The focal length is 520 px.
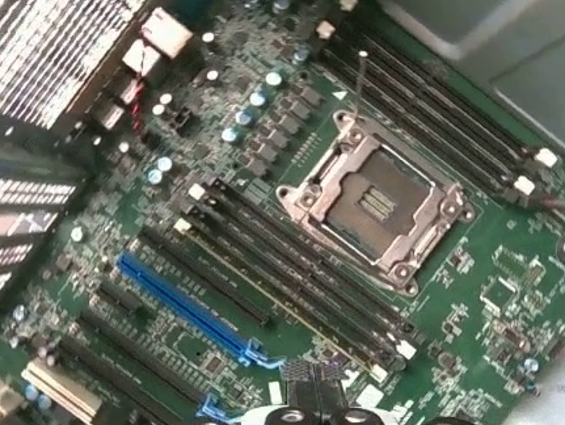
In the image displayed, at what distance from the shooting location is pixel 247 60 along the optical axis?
1.007 ft

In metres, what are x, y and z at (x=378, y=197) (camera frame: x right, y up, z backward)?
(0.057, 0.009, -0.307)

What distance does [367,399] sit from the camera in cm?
30.8

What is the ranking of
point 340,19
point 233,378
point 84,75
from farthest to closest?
1. point 233,378
2. point 340,19
3. point 84,75

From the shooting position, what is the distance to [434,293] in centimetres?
30.9

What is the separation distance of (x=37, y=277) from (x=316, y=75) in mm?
205

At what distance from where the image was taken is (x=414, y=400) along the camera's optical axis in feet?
1.017

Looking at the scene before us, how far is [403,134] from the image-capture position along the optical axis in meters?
0.308

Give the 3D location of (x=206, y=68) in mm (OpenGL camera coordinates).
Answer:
(-45, 85, -306)

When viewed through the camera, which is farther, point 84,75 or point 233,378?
point 233,378

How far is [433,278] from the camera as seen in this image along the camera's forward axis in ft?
1.015

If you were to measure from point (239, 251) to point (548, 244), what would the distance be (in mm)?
187

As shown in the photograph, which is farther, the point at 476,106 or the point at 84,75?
the point at 476,106

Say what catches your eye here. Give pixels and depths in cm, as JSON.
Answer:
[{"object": "processor socket", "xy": [374, 206], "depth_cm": 30.7}, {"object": "motherboard", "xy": [487, 290], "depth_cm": 31.0}]

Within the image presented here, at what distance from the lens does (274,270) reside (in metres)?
0.304

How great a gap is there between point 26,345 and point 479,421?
0.910 ft

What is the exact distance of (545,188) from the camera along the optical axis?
0.309 m

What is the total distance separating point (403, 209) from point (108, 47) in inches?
7.29
